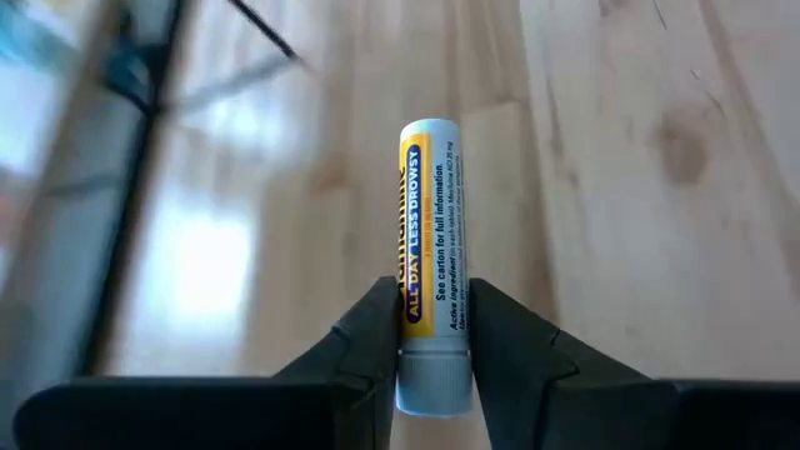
Input: Looking at the picture, what's the actual width of the white tube?
Output: 1.6 cm
Input: How far does the white tube extend at its longest?
1. 16.2 cm
2. 7.6 cm
Output: 2. 7.6 cm
Input: please estimate depth for the white tube
1. 9.0 cm
2. 6.4 cm
Output: 1. 9.0 cm
